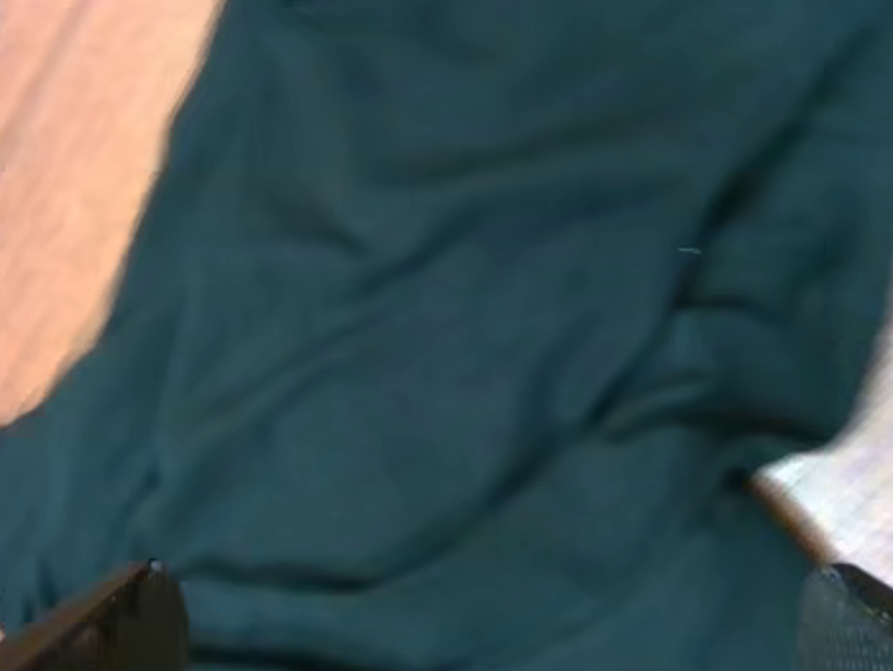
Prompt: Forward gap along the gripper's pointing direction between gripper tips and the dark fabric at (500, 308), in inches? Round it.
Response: 7

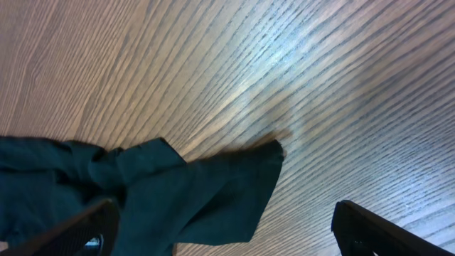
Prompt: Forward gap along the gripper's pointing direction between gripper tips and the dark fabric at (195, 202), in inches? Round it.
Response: 4

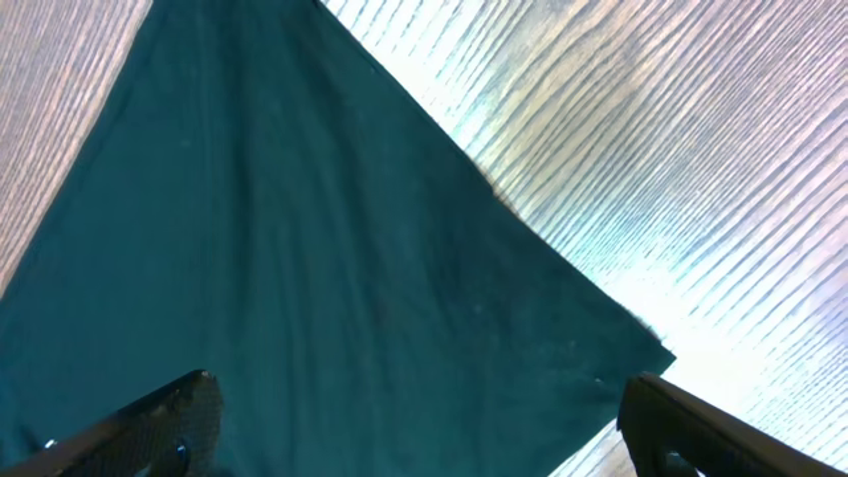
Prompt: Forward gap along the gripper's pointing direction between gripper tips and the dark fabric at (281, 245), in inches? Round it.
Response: 8

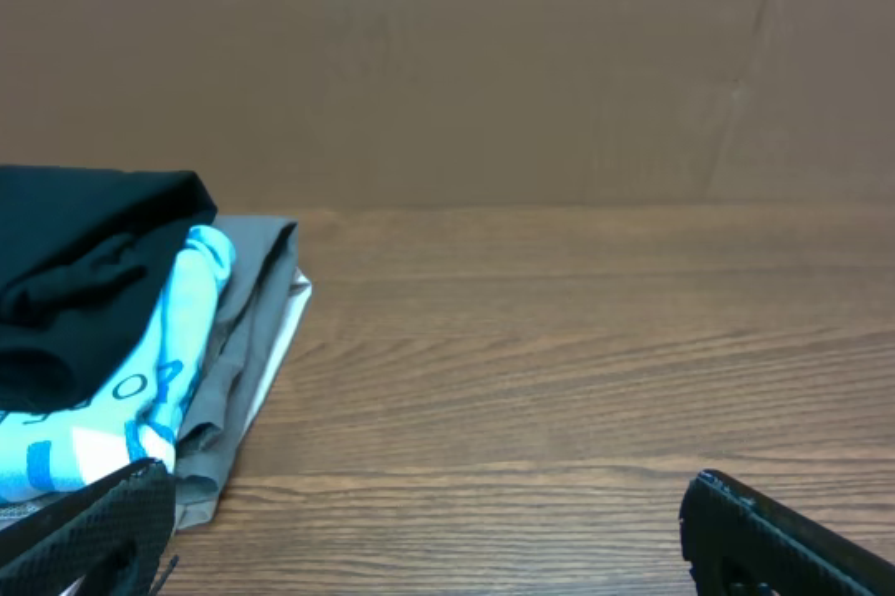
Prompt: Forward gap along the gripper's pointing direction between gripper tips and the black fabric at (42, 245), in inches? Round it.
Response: 7

